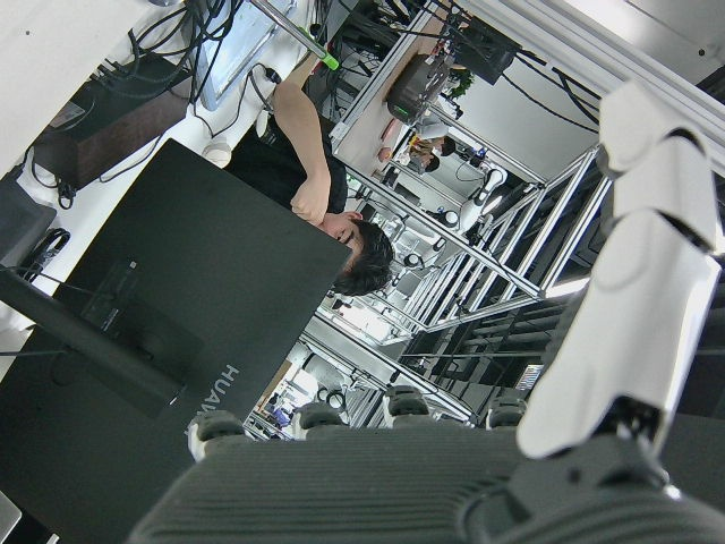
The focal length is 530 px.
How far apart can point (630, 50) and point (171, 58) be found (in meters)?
0.628

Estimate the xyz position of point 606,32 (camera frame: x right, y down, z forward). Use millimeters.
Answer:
(278, -279, 600)

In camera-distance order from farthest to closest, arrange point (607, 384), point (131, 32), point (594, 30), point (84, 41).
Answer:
point (131, 32)
point (594, 30)
point (84, 41)
point (607, 384)

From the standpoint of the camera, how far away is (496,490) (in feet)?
0.290

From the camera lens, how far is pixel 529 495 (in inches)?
3.21

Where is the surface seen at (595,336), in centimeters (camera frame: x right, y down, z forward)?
(3.7, 1.0, 8.3)

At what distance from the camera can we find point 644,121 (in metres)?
0.100

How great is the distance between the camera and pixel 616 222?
94mm

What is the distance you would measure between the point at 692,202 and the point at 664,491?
47 mm

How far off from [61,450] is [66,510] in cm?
8.0

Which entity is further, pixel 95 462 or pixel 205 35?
pixel 205 35

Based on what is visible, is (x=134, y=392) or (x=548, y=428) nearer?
(x=548, y=428)

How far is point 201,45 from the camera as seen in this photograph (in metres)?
0.724

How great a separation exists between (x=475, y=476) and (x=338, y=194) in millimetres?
1357

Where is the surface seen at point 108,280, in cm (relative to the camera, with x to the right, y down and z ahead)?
(-34.9, 0.6, 71.6)

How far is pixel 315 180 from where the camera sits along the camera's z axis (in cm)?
117.5

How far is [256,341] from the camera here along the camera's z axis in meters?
0.687

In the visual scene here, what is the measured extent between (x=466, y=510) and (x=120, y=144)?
741 millimetres

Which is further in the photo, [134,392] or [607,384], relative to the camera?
[134,392]

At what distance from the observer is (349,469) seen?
0.095 m

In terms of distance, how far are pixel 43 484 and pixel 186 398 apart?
0.232 metres

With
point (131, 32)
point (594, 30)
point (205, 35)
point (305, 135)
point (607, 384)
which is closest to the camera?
point (607, 384)

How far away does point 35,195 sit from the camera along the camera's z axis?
0.719 meters
